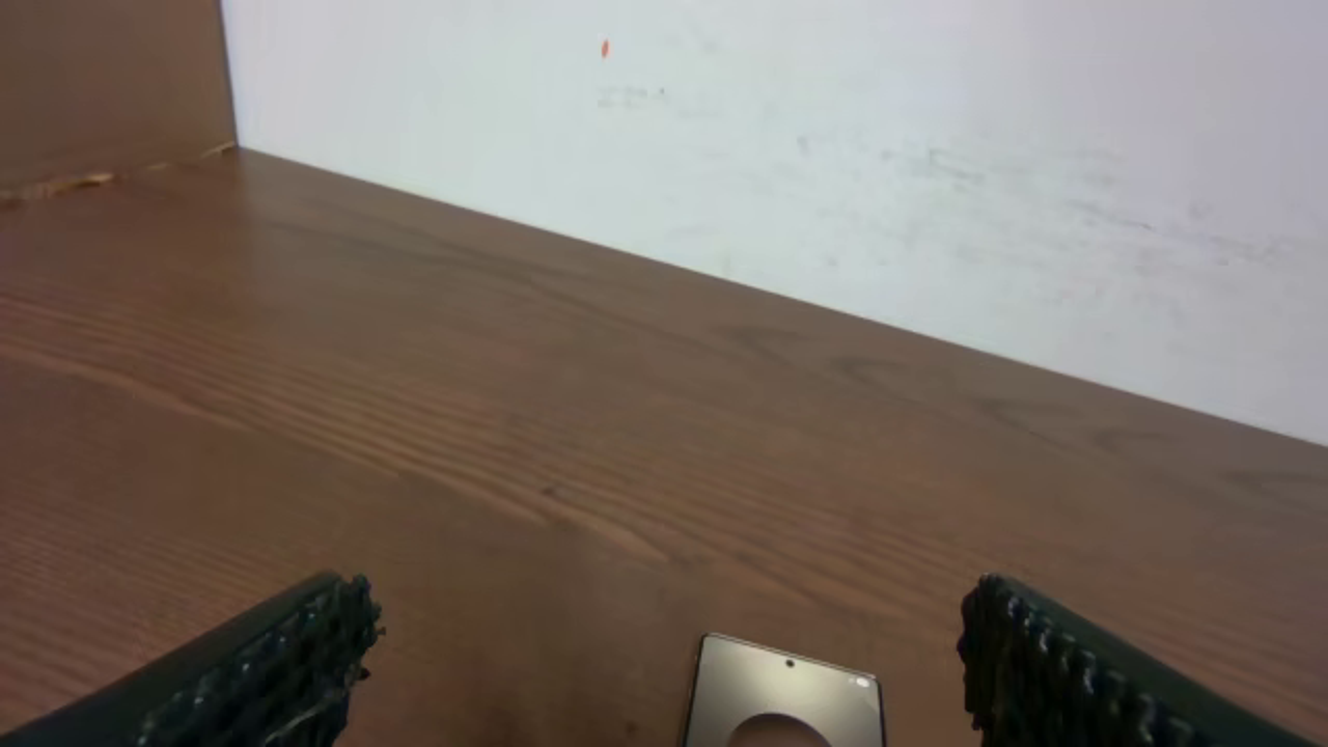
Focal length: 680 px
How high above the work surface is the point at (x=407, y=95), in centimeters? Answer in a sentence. Its height is 8.8cm.
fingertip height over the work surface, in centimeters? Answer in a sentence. I'd estimate 16.6cm.
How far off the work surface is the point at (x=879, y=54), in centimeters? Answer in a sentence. Its height is 21.0cm.
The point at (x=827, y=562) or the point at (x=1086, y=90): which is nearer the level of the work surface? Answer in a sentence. It's the point at (x=827, y=562).
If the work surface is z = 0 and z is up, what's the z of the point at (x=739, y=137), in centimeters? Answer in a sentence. It's 12.4cm up.
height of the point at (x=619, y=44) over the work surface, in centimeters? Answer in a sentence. Its height is 17.2cm.
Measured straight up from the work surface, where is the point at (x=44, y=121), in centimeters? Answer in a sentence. It's 5.2cm up.
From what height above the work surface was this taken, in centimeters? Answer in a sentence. It's 24.4cm up.
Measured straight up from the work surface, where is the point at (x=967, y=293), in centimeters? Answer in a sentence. Its height is 4.7cm.
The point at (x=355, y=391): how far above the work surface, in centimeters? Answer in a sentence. Its height is 0.0cm.
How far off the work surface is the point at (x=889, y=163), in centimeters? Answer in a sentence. It's 13.5cm up.
